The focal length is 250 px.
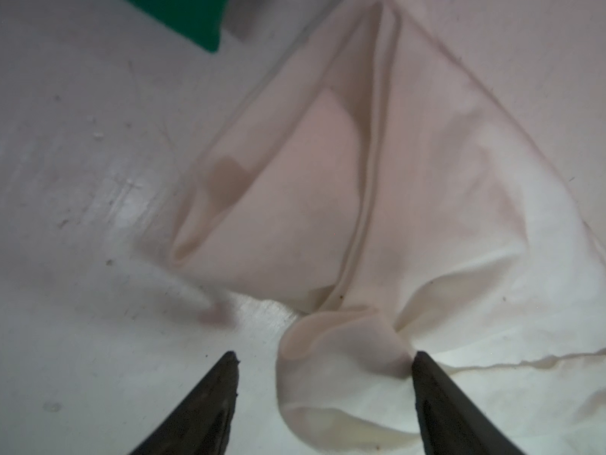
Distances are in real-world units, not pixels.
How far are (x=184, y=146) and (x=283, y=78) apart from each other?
3.8cm

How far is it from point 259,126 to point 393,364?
89 millimetres

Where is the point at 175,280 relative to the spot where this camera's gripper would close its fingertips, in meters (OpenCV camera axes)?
(-0.055, -0.031, 0.007)

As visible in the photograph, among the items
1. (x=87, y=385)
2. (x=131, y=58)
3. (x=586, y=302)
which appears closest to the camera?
(x=131, y=58)

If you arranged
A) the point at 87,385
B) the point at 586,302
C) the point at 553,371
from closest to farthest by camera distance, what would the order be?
the point at 87,385 < the point at 586,302 < the point at 553,371

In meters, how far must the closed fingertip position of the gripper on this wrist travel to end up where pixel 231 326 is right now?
0.044

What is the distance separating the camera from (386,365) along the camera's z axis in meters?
0.087

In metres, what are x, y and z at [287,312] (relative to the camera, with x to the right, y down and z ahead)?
(-0.006, 0.036, 0.118)

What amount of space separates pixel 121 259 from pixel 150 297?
1.7cm

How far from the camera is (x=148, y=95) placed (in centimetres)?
7.9

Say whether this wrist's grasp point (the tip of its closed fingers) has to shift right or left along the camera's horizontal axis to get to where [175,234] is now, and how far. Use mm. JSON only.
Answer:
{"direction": "left", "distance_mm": 53}

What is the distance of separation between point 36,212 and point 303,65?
92 mm

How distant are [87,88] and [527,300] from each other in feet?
0.635

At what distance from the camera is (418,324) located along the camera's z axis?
4.21 inches

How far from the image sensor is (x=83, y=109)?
0.254ft

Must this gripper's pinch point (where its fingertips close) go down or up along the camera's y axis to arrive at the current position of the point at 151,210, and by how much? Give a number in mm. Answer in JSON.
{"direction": "up", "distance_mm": 55}

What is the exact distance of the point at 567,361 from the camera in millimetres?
184

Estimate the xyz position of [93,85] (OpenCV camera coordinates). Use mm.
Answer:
(-58, -37, 76)

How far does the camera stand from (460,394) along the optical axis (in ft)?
0.229

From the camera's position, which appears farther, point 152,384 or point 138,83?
point 152,384

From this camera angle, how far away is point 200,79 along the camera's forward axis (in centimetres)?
8.0

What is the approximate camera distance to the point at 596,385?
0.657 feet

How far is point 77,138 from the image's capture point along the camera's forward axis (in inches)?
3.13

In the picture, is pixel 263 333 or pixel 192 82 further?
pixel 263 333

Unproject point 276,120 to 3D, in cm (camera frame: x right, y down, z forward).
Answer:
(-0.9, -3.4, 8.8)

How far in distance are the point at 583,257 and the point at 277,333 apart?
0.160 m

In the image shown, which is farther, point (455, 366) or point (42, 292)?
point (455, 366)
